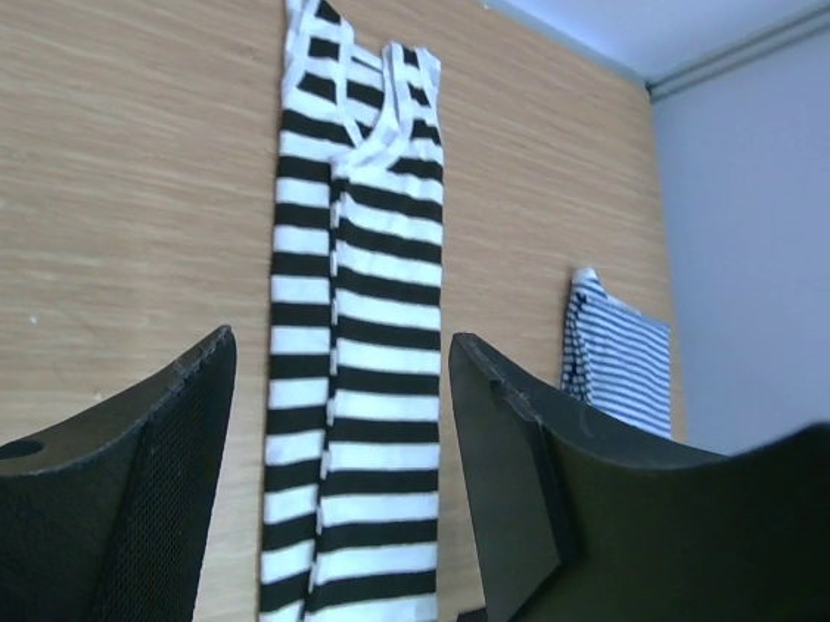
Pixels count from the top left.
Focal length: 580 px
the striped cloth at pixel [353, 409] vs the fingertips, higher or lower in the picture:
lower
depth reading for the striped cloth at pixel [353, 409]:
44.4 centimetres
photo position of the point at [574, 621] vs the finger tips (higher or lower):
lower
